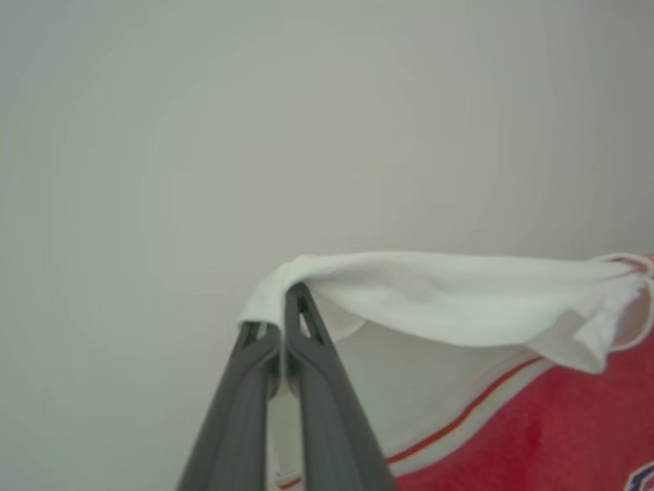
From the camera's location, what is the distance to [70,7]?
189 millimetres

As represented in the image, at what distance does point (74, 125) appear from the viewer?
0.204 m

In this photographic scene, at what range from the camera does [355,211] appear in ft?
0.898

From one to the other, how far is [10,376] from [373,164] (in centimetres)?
30.5

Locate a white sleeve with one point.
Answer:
[448, 292]

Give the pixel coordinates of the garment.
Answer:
(571, 423)

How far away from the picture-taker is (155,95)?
21.5cm

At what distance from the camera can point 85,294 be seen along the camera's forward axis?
227mm

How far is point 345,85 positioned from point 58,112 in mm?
189

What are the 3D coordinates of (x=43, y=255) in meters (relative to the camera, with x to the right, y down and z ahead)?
(-0.189, 0.007, 0.214)

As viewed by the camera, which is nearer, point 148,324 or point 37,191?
point 37,191

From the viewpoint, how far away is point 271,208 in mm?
255

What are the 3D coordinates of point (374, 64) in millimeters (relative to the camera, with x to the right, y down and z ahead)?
(33, -126, 255)

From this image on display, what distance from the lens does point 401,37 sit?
257mm

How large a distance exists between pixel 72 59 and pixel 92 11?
31 millimetres

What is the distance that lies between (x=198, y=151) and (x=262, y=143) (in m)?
0.044

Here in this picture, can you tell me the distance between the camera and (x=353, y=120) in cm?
25.8

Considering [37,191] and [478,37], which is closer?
[37,191]
